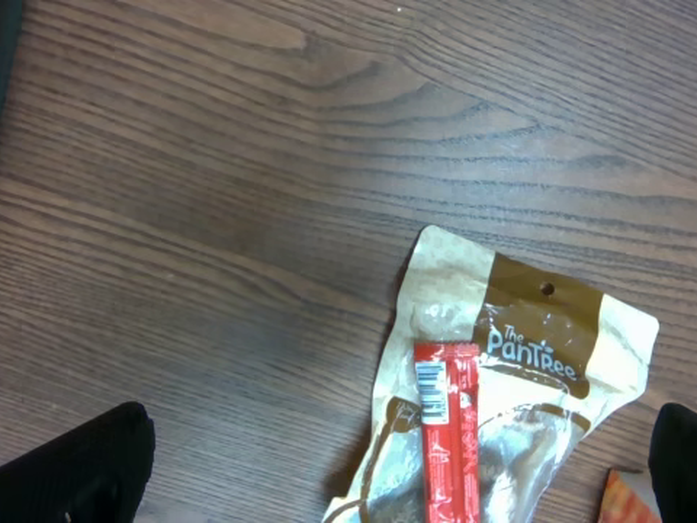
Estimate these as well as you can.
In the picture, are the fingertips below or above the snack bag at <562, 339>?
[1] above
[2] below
2
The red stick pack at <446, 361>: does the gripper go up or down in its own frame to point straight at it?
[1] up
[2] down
2
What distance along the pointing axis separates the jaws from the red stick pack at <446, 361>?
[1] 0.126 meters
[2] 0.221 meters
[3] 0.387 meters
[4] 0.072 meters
1
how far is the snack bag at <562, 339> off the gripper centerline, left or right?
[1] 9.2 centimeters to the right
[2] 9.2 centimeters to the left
1
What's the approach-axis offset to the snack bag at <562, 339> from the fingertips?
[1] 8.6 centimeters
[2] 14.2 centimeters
2
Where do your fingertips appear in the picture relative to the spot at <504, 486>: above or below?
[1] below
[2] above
2
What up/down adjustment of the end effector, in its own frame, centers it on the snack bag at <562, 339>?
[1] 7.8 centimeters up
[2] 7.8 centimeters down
2
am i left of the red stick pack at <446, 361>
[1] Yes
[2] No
1
